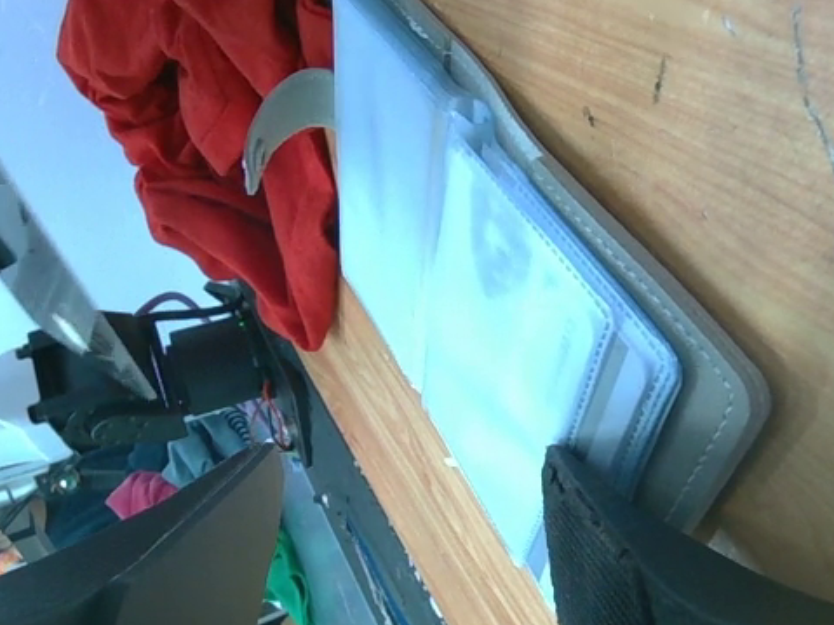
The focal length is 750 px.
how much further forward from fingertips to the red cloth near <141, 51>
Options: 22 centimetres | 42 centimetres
22 centimetres
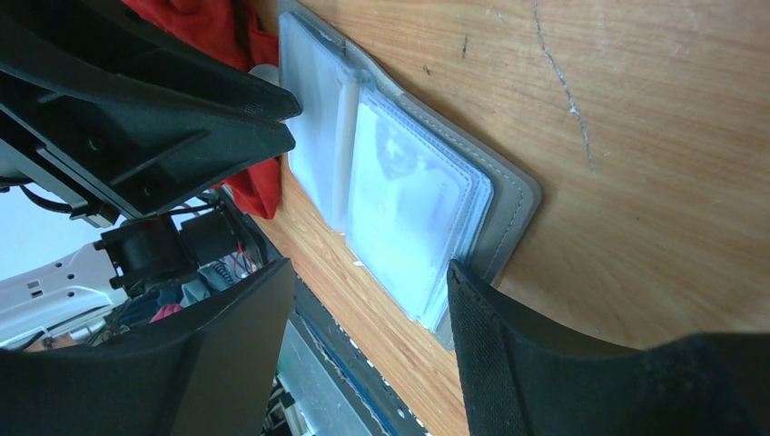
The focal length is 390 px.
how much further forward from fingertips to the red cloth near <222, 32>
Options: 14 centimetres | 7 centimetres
14 centimetres
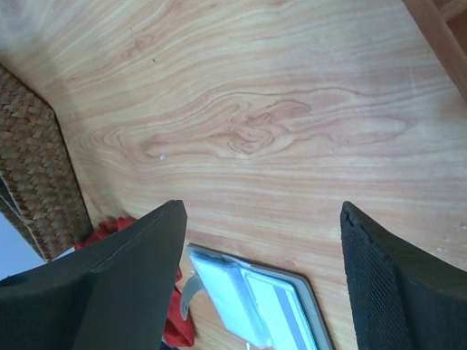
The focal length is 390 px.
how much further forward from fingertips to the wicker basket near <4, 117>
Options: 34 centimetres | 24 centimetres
24 centimetres
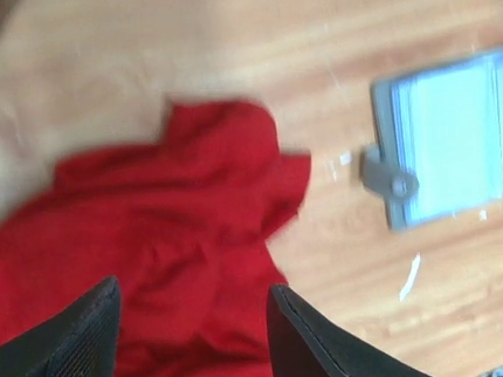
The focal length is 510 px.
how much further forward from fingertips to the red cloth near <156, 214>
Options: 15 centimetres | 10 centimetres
10 centimetres
